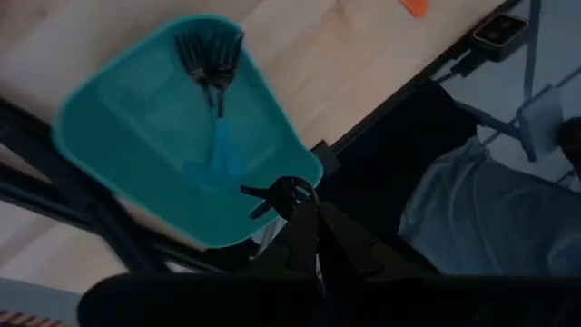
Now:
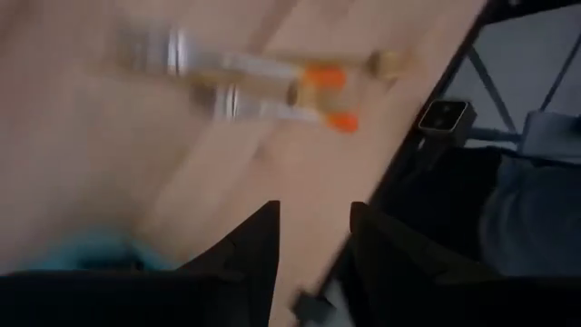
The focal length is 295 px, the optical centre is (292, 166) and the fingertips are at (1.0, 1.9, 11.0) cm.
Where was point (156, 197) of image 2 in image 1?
[242, 20]
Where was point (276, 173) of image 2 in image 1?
[345, 33]
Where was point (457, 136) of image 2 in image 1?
[502, 52]
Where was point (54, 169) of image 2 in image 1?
out of view
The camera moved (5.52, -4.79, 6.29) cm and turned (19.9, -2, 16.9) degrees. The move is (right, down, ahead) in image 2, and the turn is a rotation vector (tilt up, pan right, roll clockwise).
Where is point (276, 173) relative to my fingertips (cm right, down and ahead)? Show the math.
In image 1: (345, 33)
Lens distortion: small
Corrected for the turn = (345, 33) rotated by (-19.9, 2, -16.9) degrees = (327, 132)
Disparity in x = 327 − 276 = 51 px
Pixels from centre = 327 − 292 = 35 px
Depth = (focal length × move right − pixels from centre × move ahead) ÷ disparity = (295 × 5.52 − 35 × 6.29) ÷ 51 = (1628.4 − 220.15) ÷ 51 = 1408.25 ÷ 51 = 27.6 cm
Right of the camera = (x − centre x) × depth ÷ focal length = (276 − 292) × 27.6 ÷ 295 = -1.5 cm
Down from the camera = (y − centre y) × depth ÷ focal length = (173 − 166) × 27.6 ÷ 295 = 0.7 cm
From the fingertips = (right, down, depth) − fingertips = (-1.5, 0.7, 27.6) − (1.0, 1.9, 11.0) = (-2.5, -1.2, 16.6) cm
Would closing now pinch that exact spot? no
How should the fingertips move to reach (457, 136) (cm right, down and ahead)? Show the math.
In image 1: (502, 52)
Lens distortion: small, but there's too little parallax to triangulate reliably
Estimated depth ≈ 31.5 cm
Right of the camera ≈ 17.8 cm
Down from the camera ≈ -3.2 cm
From the fingertips = (right, down, depth) − fingertips = (17.8, -3.2, 31.5) − (1.0, 1.9, 11.0) = (16.8, -5.1, 20.5) cm
Would closing now pinch that exact spot? no
